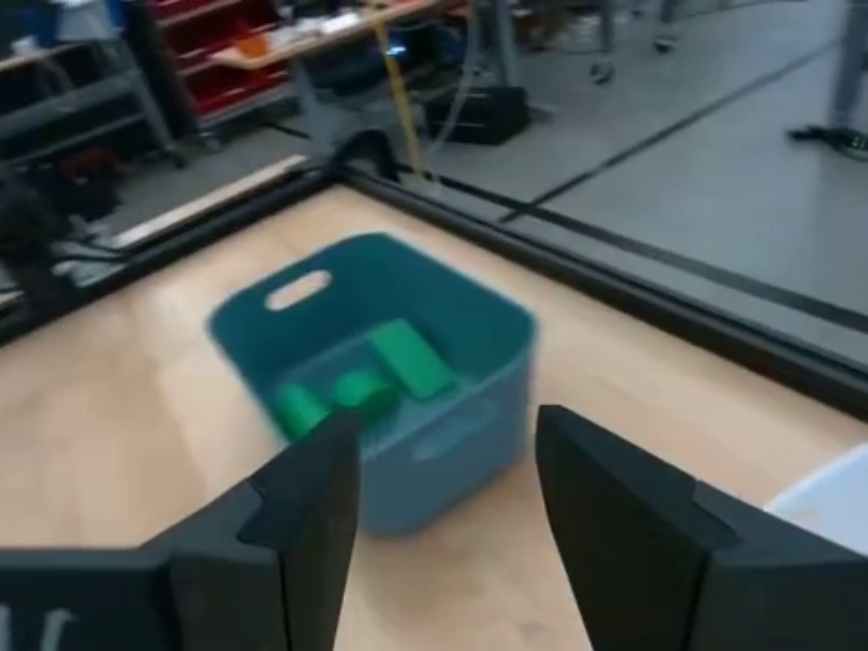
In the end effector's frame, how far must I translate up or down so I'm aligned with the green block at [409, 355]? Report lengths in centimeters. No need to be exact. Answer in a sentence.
The gripper's vertical error to the green block at [409, 355], expressed in its own frame, is 10 cm down.

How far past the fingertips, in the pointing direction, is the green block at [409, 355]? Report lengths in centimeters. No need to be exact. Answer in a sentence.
The approach-axis offset between the TCP and the green block at [409, 355] is 27 cm.

